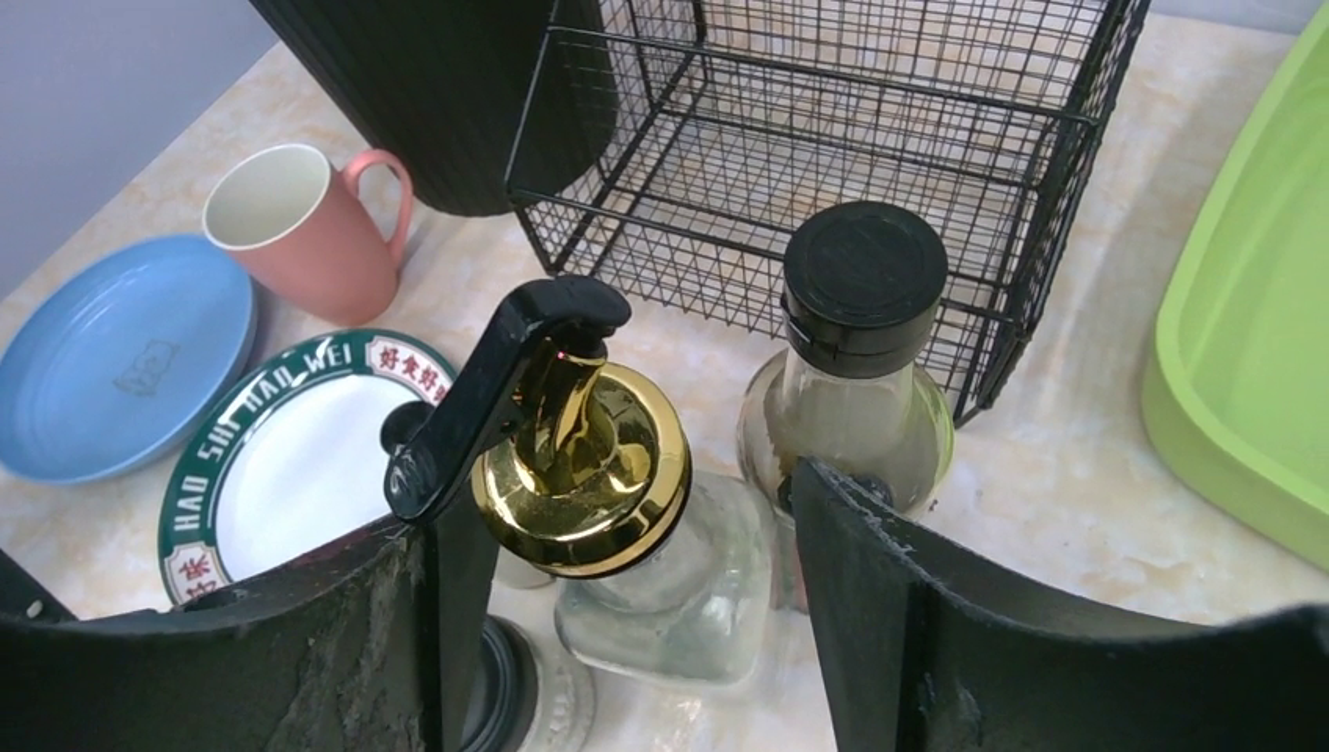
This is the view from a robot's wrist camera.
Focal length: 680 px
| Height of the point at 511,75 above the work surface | 0.11 m |
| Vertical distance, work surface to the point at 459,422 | 0.29 m |
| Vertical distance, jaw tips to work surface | 0.22 m |
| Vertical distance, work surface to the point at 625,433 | 0.27 m |
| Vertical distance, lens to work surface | 0.36 m |
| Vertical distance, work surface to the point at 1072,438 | 0.00 m |
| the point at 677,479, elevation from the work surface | 0.26 m |
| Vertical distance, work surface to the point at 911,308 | 0.25 m |
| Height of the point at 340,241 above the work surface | 0.07 m |
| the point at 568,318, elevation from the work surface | 0.30 m |
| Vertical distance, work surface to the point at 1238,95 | 0.00 m |
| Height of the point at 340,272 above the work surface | 0.06 m |
